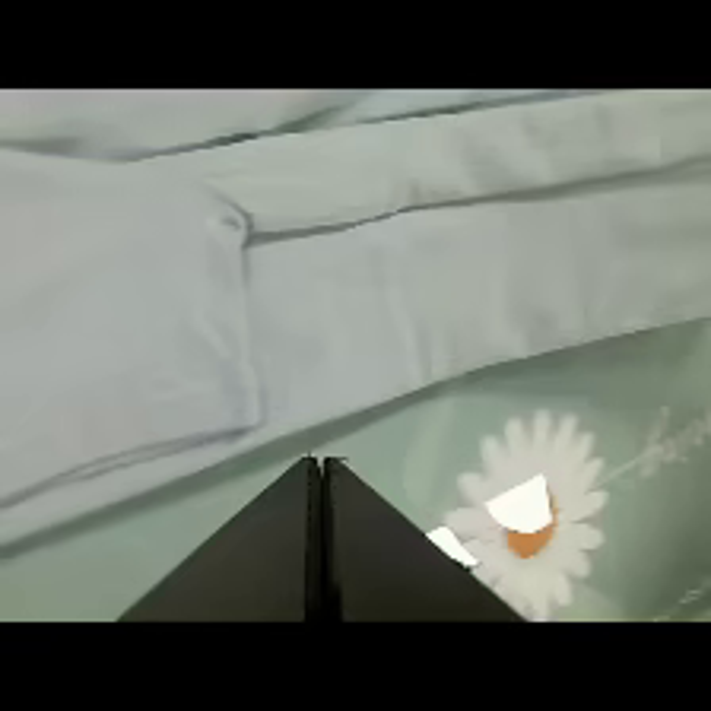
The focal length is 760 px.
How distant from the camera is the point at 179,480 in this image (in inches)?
11.95

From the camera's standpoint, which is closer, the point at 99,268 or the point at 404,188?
the point at 99,268

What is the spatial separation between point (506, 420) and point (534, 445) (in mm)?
27

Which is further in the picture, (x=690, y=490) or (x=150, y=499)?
(x=690, y=490)

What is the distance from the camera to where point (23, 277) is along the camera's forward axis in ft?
0.873

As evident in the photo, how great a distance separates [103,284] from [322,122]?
117mm

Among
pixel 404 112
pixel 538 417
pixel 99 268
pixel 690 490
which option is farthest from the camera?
pixel 690 490

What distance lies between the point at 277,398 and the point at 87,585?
105mm

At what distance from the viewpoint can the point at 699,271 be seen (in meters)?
0.478

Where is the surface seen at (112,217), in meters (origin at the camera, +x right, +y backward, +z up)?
(-0.080, -0.281, 0.055)

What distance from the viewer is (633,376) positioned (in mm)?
451

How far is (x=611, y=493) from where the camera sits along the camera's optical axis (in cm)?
44.9

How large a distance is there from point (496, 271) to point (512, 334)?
0.115ft

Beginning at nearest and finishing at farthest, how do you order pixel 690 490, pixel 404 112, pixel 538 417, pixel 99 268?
pixel 99 268
pixel 404 112
pixel 538 417
pixel 690 490

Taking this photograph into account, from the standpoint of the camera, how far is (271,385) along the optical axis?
0.323 m

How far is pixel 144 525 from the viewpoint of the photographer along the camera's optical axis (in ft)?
0.974

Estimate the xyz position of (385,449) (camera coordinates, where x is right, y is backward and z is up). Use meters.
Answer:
(0.026, -0.358, -0.038)

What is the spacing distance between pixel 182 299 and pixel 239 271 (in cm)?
2.7

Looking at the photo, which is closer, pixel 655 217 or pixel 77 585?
pixel 77 585

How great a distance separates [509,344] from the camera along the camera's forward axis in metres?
0.395

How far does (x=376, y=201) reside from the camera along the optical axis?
1.123 ft

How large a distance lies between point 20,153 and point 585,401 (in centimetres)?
31.6

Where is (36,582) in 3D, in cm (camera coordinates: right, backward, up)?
(-10.7, -27.6, -7.8)
